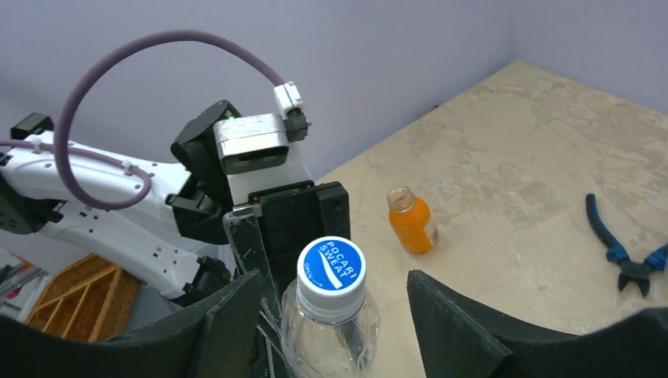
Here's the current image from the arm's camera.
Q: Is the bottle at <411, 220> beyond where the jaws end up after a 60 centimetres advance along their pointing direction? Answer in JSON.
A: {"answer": false}
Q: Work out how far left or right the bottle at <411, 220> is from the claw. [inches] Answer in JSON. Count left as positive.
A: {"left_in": -4.4}
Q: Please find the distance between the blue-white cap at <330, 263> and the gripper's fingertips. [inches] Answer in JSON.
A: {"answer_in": 0.3}
